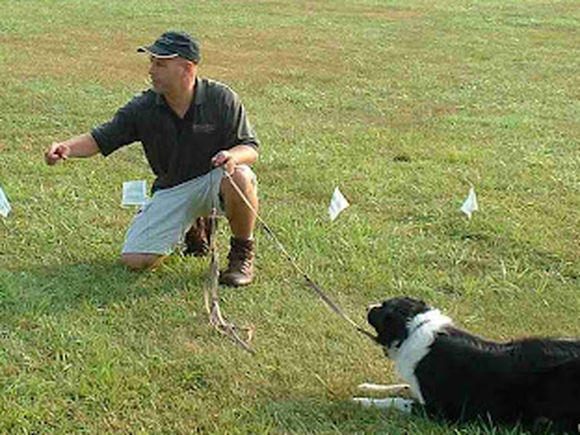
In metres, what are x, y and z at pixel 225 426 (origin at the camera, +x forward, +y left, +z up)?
(4.01, 0.23, -0.73)

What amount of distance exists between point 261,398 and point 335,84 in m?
6.61

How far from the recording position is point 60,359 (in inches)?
178

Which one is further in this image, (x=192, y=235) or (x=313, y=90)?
(x=313, y=90)

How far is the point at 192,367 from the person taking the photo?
448 cm

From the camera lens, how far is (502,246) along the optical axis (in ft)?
19.7

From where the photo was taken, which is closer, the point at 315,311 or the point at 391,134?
the point at 315,311

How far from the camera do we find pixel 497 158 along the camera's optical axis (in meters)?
7.82

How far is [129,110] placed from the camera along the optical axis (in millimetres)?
5517

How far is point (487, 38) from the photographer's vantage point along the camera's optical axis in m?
13.3

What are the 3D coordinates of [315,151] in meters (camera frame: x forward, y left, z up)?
(7.98, -0.17, 0.46)

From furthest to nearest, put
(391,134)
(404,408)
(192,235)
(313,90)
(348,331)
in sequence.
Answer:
(313,90) → (391,134) → (192,235) → (348,331) → (404,408)

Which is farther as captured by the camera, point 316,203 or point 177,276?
point 316,203

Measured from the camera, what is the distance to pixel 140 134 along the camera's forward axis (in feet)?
18.3

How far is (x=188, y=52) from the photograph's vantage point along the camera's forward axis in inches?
207

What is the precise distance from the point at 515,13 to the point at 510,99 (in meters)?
5.79

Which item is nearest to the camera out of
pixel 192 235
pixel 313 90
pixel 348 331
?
pixel 348 331

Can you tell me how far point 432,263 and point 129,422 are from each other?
2.23 metres

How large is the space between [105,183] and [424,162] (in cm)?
215

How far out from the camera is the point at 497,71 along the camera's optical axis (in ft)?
36.9

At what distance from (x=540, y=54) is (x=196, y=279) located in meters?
7.67

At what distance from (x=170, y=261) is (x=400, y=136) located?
3190mm

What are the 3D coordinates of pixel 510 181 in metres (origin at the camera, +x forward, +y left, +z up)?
(7.24, -1.38, 0.23)
